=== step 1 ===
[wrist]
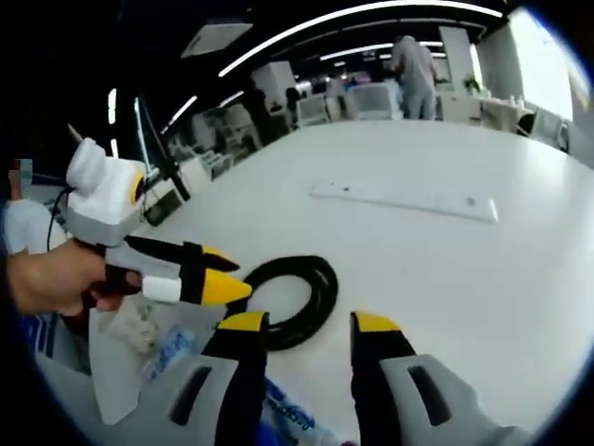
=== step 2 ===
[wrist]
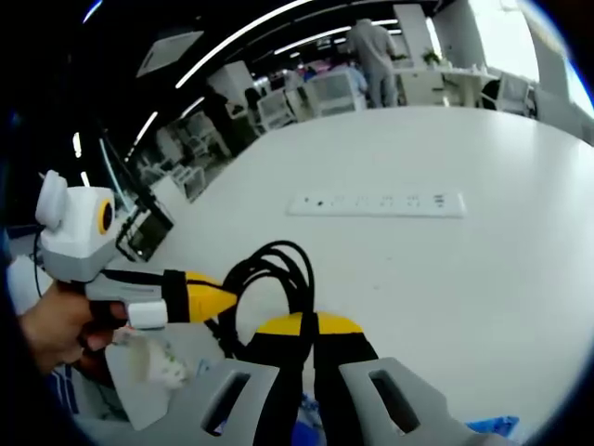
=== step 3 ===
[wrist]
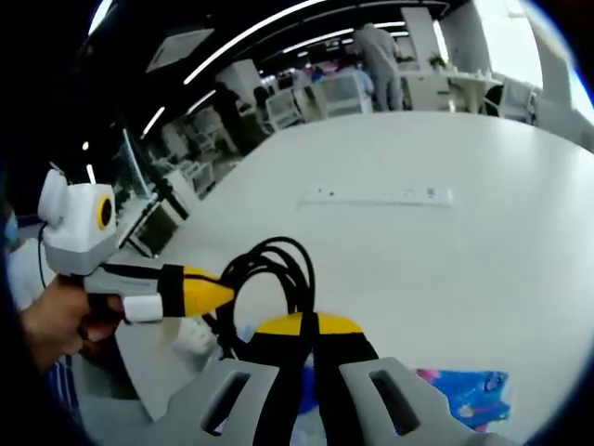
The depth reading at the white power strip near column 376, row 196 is 14 in.
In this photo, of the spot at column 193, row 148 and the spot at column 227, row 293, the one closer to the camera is the spot at column 227, row 293.
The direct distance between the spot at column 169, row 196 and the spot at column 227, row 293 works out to 27 in.
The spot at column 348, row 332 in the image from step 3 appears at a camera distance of 3 in.
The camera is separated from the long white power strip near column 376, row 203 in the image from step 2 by 11 in.
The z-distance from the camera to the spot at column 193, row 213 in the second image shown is 21 in.
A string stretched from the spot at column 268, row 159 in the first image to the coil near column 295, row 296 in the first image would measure 20 in.
